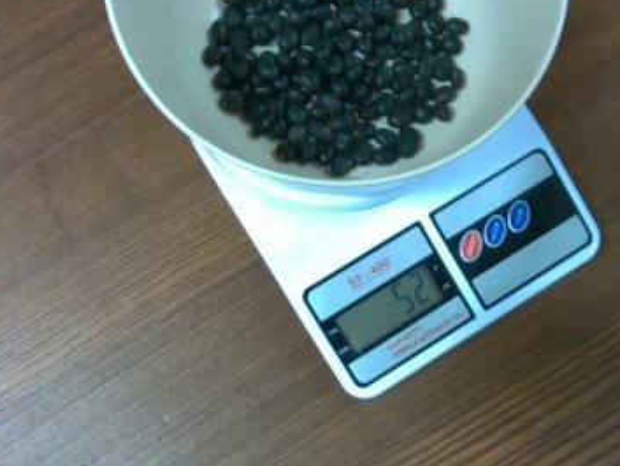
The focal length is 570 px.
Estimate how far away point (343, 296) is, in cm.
27.6
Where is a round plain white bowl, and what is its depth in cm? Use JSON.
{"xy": [164, 18], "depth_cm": 23.4}
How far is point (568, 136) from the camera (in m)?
0.31
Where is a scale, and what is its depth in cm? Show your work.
Position in the image: (401, 271)
Endpoints: (275, 279), (534, 120)
Size in the image = sqrt((534 - 275)^2 + (279 - 120)^2) = 304 px
Actual size: about 15.1 cm
Distance = focal length * actual size / size in the image = 570 * 15.1 / 304 = 28.3 cm
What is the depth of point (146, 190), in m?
0.29
